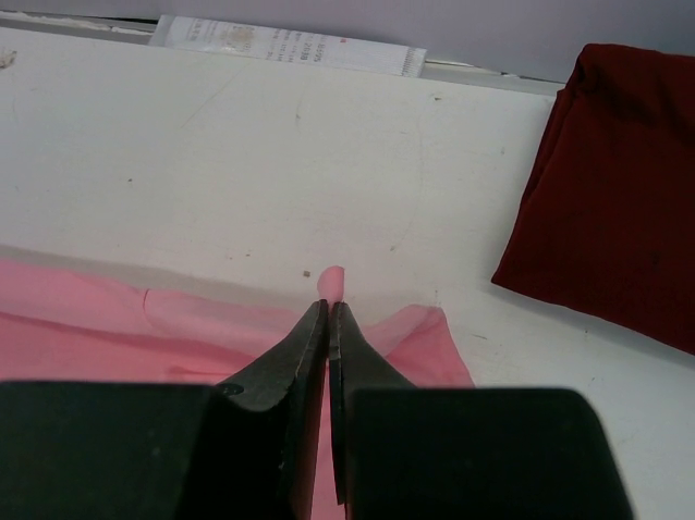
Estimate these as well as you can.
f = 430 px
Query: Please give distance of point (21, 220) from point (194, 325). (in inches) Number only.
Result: 9.3
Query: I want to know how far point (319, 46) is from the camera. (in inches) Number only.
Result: 18.2
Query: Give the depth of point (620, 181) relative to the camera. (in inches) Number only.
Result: 10.9
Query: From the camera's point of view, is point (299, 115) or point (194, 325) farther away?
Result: point (299, 115)
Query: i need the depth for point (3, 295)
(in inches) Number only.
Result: 14.2
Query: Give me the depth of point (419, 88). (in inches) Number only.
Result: 16.1
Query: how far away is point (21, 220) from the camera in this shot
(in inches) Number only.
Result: 16.3
